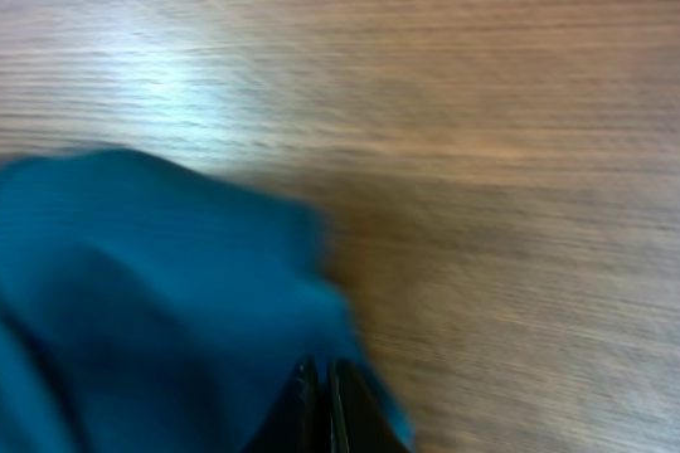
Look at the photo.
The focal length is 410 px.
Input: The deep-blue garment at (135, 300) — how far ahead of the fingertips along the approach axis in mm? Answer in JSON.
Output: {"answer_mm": 52}
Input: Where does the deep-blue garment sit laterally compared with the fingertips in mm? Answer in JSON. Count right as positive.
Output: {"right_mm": -72}
